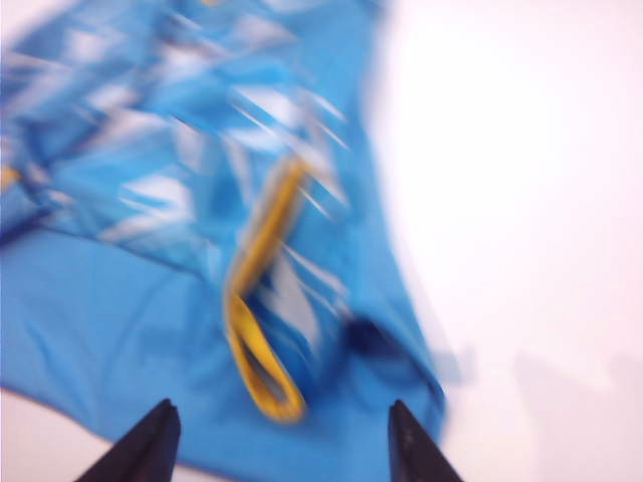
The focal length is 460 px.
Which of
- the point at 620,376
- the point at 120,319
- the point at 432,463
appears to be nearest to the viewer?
the point at 432,463

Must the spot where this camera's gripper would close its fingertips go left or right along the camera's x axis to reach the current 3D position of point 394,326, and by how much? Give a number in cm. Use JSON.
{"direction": "right", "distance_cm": 4.7}

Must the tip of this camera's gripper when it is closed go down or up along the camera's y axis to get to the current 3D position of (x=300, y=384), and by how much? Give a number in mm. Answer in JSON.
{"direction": "down", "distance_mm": 46}

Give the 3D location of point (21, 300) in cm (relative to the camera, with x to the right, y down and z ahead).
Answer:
(-22.4, 4.5, 33.6)

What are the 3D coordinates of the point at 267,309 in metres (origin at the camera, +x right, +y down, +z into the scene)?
(-0.036, 0.042, 0.272)

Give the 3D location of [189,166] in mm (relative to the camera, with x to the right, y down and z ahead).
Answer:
(-96, -51, 319)

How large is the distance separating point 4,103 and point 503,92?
0.390 metres

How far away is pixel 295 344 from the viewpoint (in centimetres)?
26.6

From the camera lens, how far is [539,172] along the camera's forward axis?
0.855 ft

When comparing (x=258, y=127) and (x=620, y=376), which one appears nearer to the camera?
(x=620, y=376)

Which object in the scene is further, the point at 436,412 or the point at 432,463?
the point at 436,412

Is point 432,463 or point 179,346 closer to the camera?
point 432,463

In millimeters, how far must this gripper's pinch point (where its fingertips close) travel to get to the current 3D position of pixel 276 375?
152

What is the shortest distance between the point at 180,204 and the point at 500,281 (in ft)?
0.696

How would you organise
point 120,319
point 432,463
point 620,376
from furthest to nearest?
point 120,319 → point 620,376 → point 432,463

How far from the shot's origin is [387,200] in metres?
0.281

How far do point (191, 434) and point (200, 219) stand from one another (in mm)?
135

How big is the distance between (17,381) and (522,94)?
1.269 ft

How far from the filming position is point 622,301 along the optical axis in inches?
9.34

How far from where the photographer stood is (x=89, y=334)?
0.317m

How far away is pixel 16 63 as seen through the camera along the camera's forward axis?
0.393 meters

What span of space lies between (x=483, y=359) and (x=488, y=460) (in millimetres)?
50

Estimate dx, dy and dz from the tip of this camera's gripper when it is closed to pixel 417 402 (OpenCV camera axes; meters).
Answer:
(0.059, 0.052, 0.157)

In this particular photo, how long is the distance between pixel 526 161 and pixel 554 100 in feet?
0.130

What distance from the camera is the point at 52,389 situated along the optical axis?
315 mm

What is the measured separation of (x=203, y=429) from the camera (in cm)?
27.8

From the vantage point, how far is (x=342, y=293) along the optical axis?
0.883 feet
